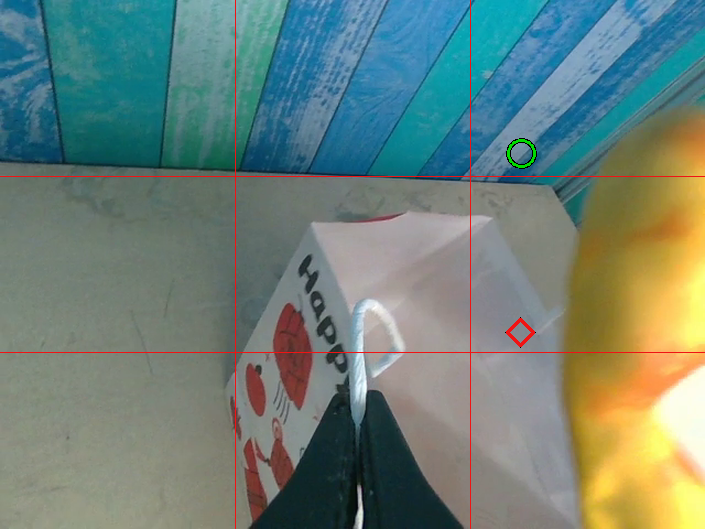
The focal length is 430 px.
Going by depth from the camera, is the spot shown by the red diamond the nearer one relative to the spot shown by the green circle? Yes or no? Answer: Yes
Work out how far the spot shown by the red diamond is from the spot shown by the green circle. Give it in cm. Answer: approx 58.9 centimeters
